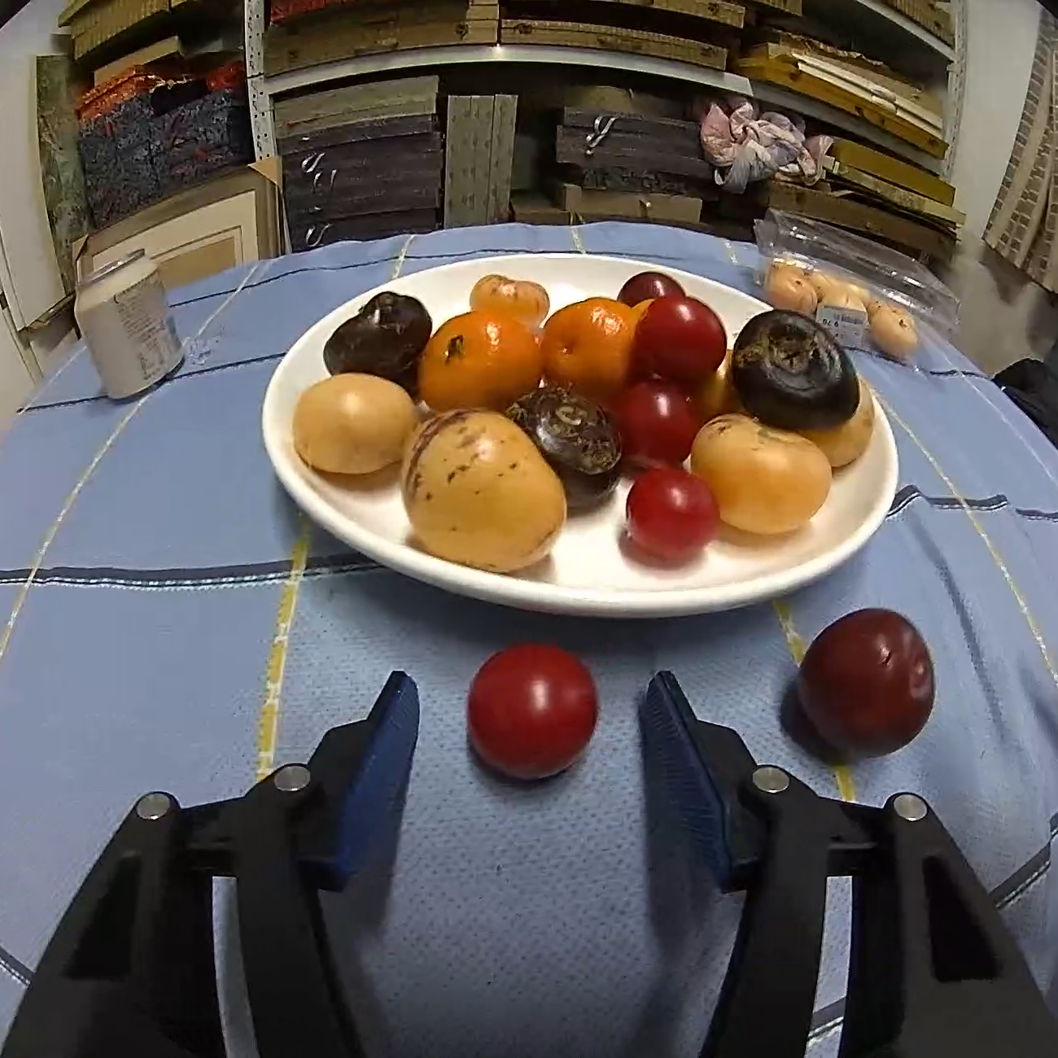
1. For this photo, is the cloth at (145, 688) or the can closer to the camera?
The cloth is closer to the camera.
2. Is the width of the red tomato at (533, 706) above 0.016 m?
yes
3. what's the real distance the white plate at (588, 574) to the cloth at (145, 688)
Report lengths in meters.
That's roughly 0.149 m.
